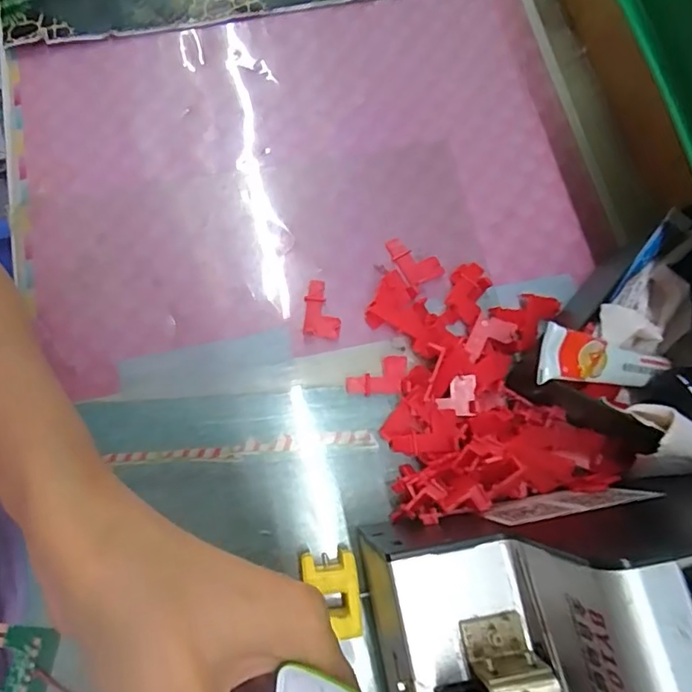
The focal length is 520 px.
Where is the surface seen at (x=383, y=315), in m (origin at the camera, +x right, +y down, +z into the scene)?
(0.021, -0.021, 0.327)

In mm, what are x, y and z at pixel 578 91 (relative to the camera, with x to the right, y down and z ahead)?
(168, -190, 393)

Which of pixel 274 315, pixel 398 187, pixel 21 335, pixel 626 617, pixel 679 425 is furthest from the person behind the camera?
pixel 398 187

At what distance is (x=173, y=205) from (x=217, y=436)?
0.516ft

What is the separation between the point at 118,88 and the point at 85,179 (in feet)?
0.246

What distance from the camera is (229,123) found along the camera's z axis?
13.72 inches

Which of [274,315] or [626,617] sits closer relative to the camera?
[626,617]

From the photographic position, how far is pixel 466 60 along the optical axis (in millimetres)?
385

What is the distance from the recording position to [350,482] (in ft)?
1.041

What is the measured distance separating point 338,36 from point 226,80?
0.093m

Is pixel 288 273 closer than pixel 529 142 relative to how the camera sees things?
Yes

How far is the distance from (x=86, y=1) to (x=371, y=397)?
362 millimetres

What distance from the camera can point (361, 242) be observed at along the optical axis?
34.6 centimetres

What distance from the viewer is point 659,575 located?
182 mm

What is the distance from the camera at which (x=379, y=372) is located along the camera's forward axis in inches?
12.91

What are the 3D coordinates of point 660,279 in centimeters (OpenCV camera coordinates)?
(17.4, -4.0, 31.6)

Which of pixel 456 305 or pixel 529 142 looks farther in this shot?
pixel 529 142

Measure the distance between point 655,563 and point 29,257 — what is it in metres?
0.353

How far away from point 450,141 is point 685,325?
18.2 centimetres

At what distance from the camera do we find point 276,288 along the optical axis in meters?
0.330

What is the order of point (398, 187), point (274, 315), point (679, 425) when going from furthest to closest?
1. point (398, 187)
2. point (274, 315)
3. point (679, 425)

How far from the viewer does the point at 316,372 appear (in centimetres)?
32.3

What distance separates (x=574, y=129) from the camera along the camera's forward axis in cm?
38.0
